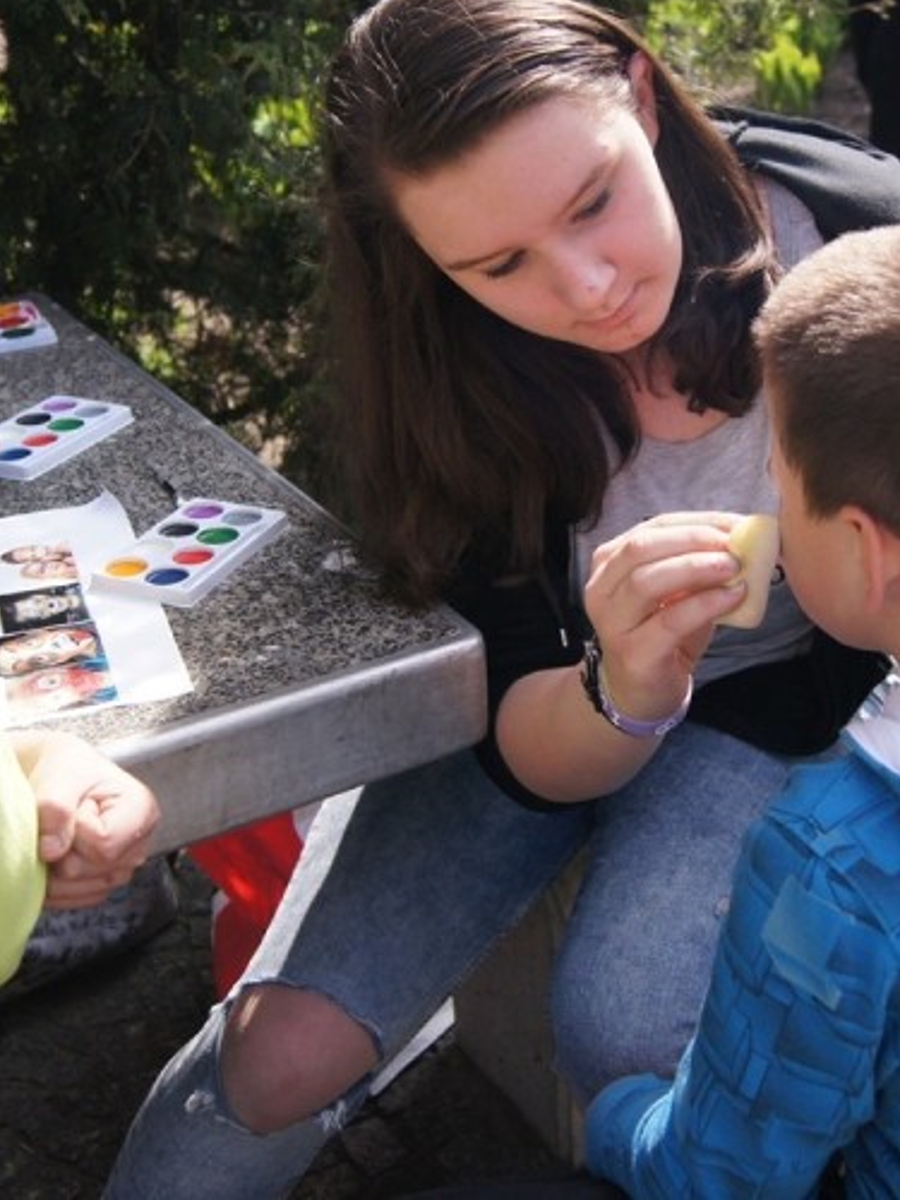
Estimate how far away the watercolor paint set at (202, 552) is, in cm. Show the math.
Edge pixels: (95, 582), (287, 518)
True size ≈ 22.6 cm
Apparent size = sqrt((287 - 95)^2 + (582 - 518)^2) = 202 px
Focal length ≈ 1850 px
Distance = focal length * true size / apparent size = 1850 * 22.6 / 202 = 207.0 cm
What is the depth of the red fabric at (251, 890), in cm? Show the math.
Edge pixels: (299, 813), (217, 1000)
True size ≈ 28.8 cm
Apparent size = sqrt((299 - 217)^2 + (1000 - 813)^2) = 204 px
Distance = focal length * true size / apparent size = 1850 * 28.8 / 204 = 261.2 cm
